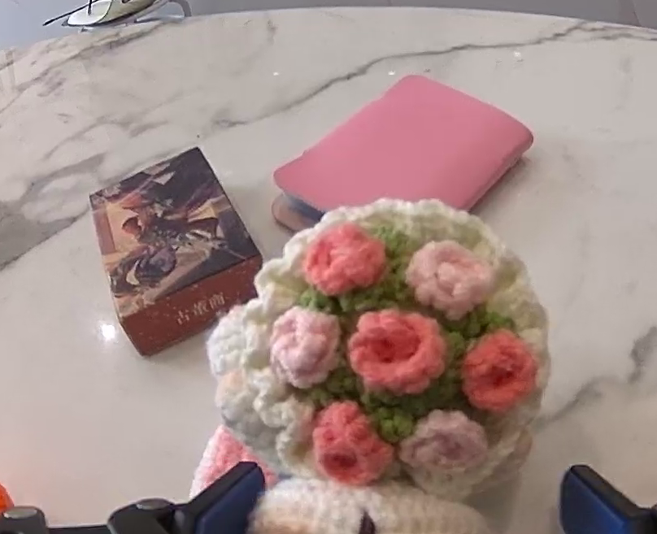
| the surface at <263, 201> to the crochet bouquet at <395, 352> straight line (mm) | 187 |
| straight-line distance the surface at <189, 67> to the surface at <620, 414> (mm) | 353 |
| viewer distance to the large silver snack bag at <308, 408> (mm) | Not in frame. |
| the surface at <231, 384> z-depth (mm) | 120 |
